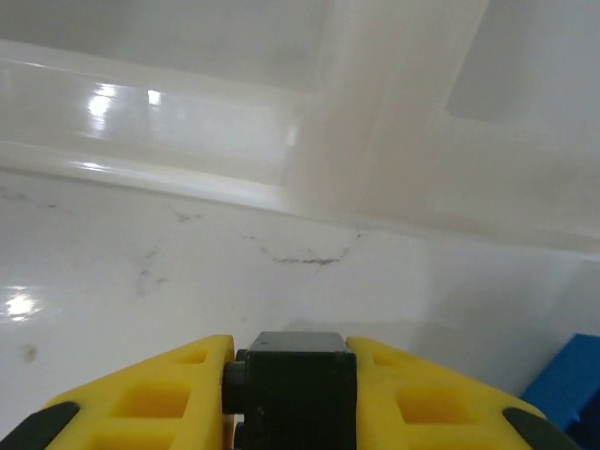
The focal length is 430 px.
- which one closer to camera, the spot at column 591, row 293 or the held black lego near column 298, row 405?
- the held black lego near column 298, row 405
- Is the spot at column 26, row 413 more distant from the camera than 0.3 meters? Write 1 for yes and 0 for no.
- 0
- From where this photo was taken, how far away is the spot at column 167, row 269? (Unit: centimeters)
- ~12.1 centimeters
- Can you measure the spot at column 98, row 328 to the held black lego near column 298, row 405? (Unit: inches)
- ~2.9 inches
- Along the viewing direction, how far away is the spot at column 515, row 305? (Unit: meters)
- ~0.130 meters
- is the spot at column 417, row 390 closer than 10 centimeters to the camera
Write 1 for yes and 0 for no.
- 1
